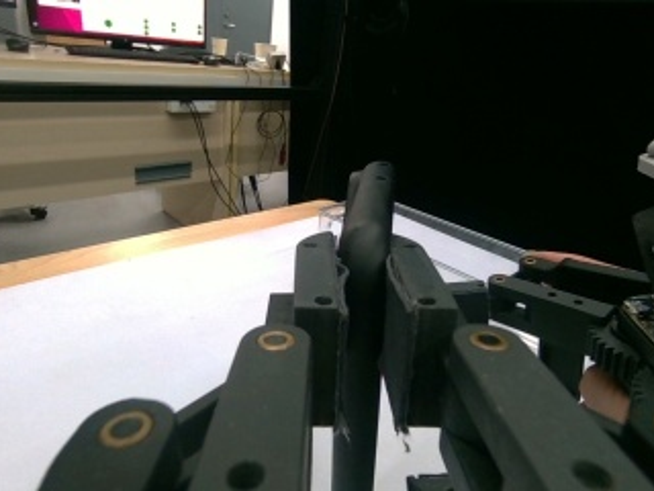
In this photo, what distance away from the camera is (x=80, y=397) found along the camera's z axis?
286 millimetres

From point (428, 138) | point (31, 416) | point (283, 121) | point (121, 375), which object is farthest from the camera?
point (283, 121)

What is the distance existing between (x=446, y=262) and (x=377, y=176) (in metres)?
0.433

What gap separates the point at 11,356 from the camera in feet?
1.024

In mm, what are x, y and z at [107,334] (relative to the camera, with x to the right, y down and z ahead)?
(-177, 72, 350)

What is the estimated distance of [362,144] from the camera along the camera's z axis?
1617mm

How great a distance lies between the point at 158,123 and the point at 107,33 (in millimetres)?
444

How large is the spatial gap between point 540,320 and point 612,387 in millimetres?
33

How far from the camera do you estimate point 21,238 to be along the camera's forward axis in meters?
1.753

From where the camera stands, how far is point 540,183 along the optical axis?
118.4cm

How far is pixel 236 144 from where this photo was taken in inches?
67.65

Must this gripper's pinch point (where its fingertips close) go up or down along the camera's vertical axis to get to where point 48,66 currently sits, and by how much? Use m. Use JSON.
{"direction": "up", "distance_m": 0.502}

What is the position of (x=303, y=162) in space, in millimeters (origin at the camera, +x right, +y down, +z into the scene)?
(-87, -303, 1621)

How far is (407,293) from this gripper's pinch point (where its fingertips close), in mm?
30

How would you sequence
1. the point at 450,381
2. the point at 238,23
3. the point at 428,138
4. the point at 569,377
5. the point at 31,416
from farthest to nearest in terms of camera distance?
the point at 238,23 > the point at 428,138 > the point at 31,416 > the point at 569,377 > the point at 450,381

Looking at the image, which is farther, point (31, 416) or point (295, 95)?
point (295, 95)

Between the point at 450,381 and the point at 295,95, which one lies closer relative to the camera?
the point at 450,381

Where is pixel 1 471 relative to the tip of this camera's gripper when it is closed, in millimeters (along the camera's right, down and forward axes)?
(-184, 117, 119)

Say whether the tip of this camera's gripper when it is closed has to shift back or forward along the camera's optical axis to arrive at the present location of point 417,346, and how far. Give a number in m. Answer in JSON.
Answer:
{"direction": "back", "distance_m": 0.034}

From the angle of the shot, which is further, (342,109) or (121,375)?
(342,109)

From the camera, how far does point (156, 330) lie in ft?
1.185

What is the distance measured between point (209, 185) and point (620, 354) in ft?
5.712

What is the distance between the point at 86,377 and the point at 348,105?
138.2cm

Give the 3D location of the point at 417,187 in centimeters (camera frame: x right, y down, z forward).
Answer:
(30.8, -19.9, 152.0)

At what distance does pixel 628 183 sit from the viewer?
1.030m

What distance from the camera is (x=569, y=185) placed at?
3.698 feet

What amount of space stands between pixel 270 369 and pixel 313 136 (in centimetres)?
156.6
